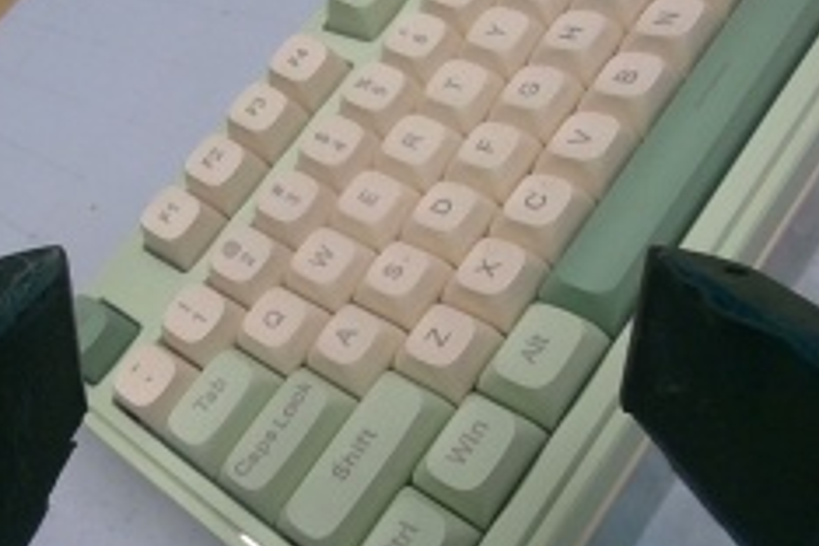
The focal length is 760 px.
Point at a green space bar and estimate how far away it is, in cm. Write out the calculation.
Location: (656, 194)
Endpoints: (681, 90), (748, 134)
Apparent size = √((748 − 681)² + (134 − 90)²) = 80 px
Physical size ≈ 1.7 cm
Distance = focal length × physical size ÷ apparent size = 760 × 1.7 ÷ 80 = 16.1 cm
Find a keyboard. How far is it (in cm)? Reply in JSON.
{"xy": [558, 92], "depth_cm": 17.8}
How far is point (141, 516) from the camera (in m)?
0.205
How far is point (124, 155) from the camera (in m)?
0.290
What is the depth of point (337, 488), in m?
0.152
